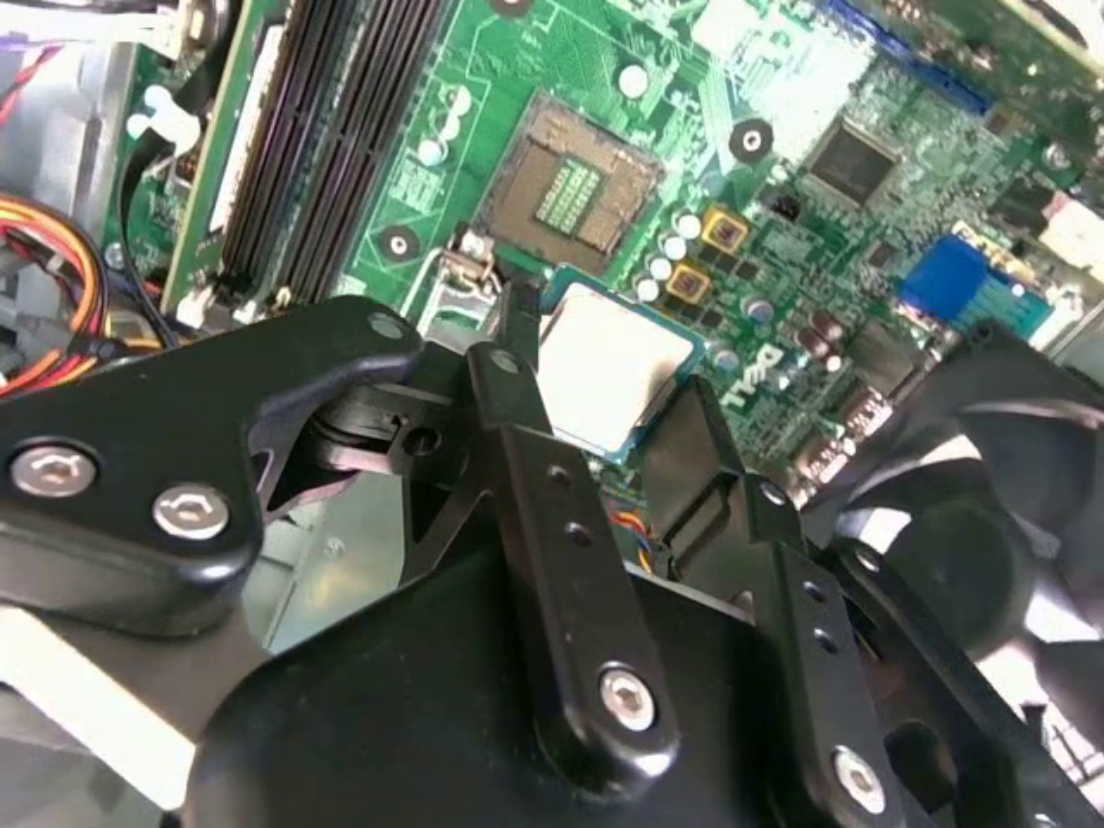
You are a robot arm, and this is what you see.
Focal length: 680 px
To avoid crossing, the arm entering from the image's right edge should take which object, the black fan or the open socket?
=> the black fan
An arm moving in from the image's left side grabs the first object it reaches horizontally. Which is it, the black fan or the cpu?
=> the cpu
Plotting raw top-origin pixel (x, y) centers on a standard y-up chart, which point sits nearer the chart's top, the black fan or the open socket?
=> the black fan
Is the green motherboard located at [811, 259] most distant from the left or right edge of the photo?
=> left
